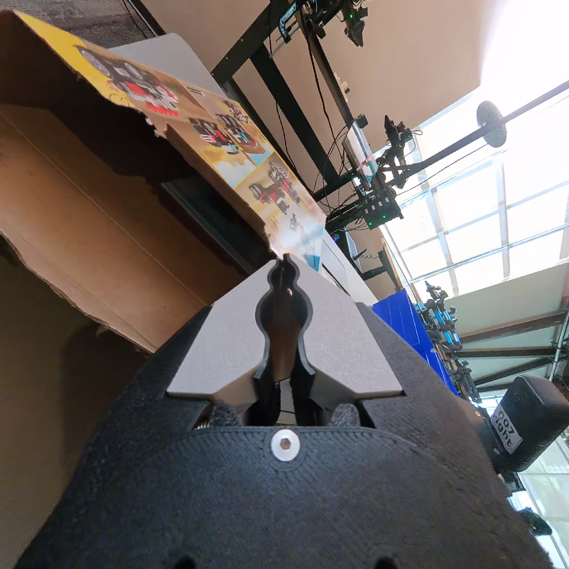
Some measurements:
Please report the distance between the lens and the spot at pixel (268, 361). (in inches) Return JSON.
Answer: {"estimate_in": 3.0}
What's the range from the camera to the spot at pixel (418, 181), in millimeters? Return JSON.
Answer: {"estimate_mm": 2707}
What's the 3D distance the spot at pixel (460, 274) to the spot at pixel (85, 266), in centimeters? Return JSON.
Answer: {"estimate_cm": 470.8}
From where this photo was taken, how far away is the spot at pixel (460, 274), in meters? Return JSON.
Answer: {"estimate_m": 3.813}
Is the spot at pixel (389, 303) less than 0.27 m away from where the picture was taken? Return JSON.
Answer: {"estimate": false}
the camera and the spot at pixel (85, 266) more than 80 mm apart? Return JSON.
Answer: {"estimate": true}
